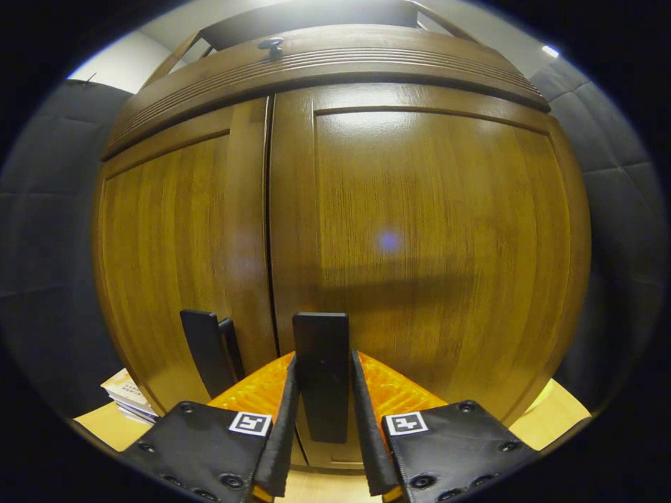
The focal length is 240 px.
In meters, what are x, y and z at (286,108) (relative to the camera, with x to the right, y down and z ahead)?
(-0.036, -0.126, 0.143)

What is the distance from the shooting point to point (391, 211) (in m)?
0.142

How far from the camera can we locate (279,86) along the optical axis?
14.1cm

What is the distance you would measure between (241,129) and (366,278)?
0.162 metres

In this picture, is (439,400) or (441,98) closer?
(439,400)

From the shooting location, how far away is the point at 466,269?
0.142m

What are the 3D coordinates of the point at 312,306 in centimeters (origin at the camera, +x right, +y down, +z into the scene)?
(-1.5, 4.2, 14.9)

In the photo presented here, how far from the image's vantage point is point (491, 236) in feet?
0.453

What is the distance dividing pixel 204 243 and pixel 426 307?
0.177 m

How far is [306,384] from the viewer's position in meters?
0.118

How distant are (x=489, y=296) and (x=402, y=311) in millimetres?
70

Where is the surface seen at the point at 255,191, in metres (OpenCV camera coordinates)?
(-0.056, -0.048, 0.151)

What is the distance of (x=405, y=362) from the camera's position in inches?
5.99

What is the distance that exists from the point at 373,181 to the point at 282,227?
0.069 m

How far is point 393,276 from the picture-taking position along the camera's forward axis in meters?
0.147

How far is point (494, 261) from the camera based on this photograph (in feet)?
0.458

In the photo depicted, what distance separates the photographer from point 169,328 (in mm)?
174

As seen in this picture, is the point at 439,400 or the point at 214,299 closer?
the point at 439,400

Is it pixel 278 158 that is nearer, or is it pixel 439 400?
pixel 439 400

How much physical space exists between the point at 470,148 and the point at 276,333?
0.209 meters

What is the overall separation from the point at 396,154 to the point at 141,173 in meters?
0.246
